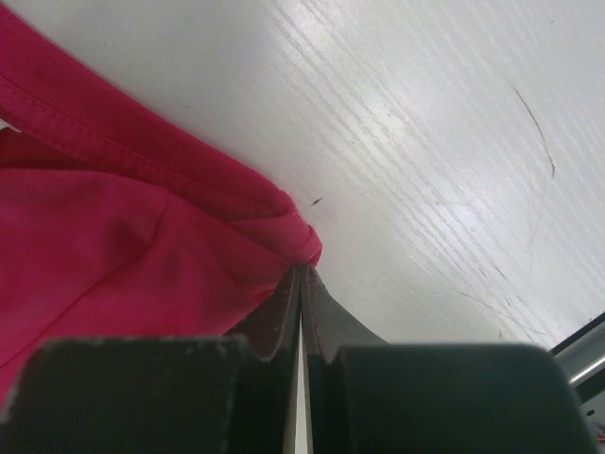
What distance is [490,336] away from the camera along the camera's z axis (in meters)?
0.203

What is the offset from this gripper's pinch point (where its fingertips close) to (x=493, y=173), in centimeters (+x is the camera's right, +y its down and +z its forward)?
(8.0, -4.0, 0.3)

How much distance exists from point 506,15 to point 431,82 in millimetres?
32

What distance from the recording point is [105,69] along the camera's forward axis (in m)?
0.114

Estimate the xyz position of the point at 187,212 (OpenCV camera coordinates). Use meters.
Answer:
(-0.043, -0.006, 0.135)

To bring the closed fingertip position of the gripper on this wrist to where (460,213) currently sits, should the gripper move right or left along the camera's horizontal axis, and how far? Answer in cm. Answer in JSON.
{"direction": "right", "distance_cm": 6.8}

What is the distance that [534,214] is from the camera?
0.545ft

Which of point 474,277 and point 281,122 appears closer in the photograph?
point 281,122

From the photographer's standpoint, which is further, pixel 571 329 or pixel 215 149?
pixel 571 329

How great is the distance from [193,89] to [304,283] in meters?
0.074

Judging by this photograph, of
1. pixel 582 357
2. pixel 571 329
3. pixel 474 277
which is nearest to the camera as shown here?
pixel 474 277

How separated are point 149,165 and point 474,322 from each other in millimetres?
175

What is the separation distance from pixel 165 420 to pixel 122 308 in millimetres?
124

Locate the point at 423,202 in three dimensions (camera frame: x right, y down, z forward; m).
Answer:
(0.049, -0.010, 0.154)

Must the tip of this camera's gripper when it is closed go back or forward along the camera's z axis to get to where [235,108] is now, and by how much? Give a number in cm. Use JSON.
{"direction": "back", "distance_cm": 2.5}

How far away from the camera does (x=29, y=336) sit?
0.439ft

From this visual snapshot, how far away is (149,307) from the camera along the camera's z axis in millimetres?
140

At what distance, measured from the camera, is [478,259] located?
0.569 feet

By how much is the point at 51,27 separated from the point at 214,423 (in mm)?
127

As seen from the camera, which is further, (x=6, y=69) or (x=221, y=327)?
(x=221, y=327)

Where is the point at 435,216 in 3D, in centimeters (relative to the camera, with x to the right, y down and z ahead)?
(5.5, -0.5, 15.7)

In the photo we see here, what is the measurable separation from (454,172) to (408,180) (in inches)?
0.76

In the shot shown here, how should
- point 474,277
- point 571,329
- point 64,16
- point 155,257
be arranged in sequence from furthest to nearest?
point 571,329, point 474,277, point 155,257, point 64,16

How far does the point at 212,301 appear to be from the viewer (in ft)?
0.484

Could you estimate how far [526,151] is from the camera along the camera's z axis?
0.150 metres

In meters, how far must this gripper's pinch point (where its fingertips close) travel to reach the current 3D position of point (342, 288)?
0.027

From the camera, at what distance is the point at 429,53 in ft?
0.416
